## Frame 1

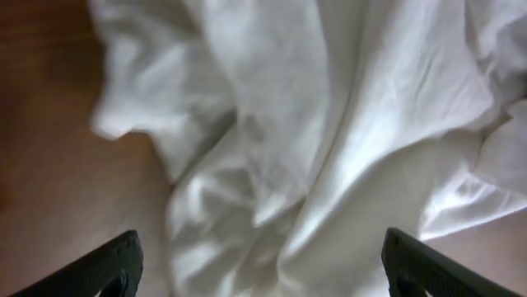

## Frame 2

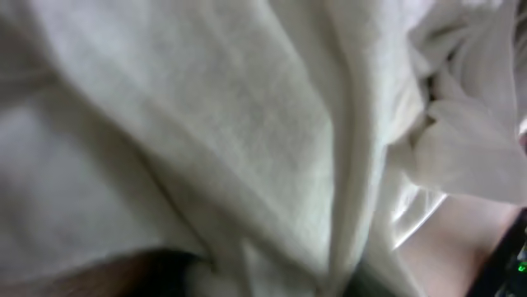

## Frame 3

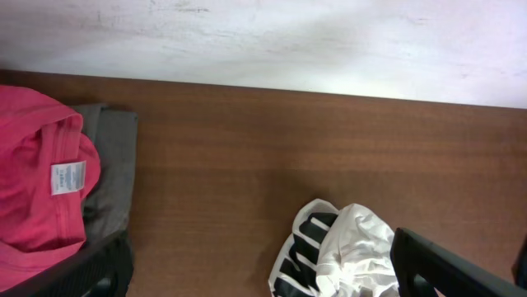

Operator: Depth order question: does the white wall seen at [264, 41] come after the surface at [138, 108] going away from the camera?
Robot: nope
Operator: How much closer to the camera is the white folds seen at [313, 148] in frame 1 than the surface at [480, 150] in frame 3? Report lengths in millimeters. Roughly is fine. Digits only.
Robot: 452
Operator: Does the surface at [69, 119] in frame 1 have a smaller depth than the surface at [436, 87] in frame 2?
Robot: yep
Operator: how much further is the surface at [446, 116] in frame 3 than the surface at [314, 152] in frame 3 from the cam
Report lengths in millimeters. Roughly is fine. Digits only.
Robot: 78
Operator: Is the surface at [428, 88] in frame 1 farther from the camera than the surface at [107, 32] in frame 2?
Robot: yep
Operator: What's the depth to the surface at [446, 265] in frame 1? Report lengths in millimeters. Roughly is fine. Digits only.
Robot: 66
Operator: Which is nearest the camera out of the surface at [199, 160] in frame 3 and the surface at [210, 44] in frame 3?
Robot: surface at [210, 44] in frame 3
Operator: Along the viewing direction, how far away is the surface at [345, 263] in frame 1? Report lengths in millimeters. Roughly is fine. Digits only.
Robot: 116
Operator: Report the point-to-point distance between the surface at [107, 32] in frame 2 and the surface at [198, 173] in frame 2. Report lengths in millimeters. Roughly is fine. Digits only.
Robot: 45
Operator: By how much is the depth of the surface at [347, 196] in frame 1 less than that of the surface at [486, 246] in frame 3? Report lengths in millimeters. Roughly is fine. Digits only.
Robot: 367
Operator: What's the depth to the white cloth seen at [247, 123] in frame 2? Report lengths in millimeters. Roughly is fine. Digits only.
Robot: 85
